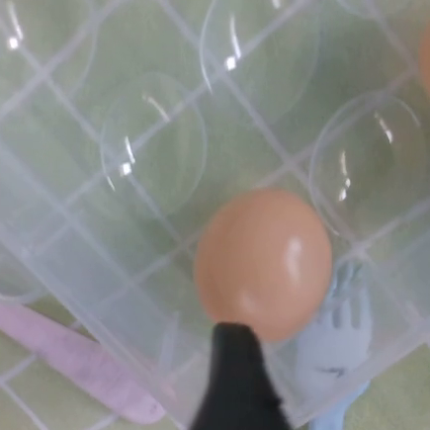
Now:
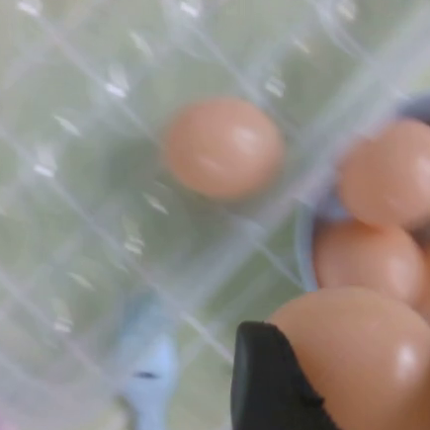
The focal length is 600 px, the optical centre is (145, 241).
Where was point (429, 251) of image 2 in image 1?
out of view
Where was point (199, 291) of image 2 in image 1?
[426, 278]
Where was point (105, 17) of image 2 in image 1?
out of view
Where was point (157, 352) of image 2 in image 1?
[359, 351]
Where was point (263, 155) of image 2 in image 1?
out of view
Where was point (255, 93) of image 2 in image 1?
out of view
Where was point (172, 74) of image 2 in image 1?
out of view
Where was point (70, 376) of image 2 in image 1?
hidden
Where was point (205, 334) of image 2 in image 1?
[422, 333]
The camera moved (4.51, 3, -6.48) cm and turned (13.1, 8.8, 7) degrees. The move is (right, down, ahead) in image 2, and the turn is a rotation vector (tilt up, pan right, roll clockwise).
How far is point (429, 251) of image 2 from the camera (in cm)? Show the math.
Same point in image 1: out of view, so can't triangulate
Depth: about 25.9 cm
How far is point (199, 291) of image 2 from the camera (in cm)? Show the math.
Same point in image 1: (426, 278)
Lens distortion: small
Corrected for the turn = (426, 278) rotated by (-13.1, -8.8, -7) degrees = (338, 385)
Shift in x = 338 - 199 = 139 px
Pixels from centre = 338 - 145 = 193 px
Depth = (focal length * move right - pixels from centre * move ahead) / shift = (600 * 4.51 - 193 * (-6.48)) / 139 = (2706 - (-1250.64)) / 139 = 3956.64 / 139 = 28.5 cm
